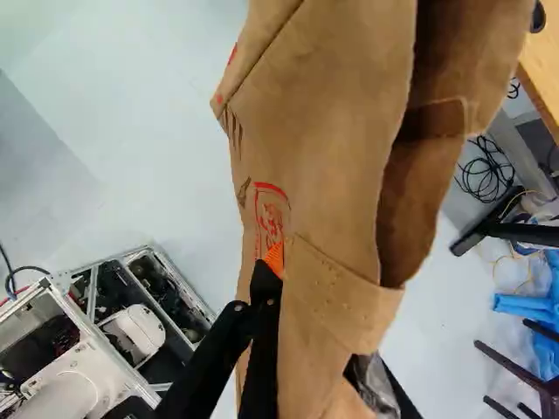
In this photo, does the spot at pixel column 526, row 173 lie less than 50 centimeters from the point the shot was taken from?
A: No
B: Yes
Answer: A
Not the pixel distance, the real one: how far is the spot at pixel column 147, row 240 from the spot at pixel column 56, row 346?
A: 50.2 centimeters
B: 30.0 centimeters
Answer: A
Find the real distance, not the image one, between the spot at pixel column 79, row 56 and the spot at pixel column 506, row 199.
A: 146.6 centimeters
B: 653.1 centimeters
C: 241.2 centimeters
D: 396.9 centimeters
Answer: C
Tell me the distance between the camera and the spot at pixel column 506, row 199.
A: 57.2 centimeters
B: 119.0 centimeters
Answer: B
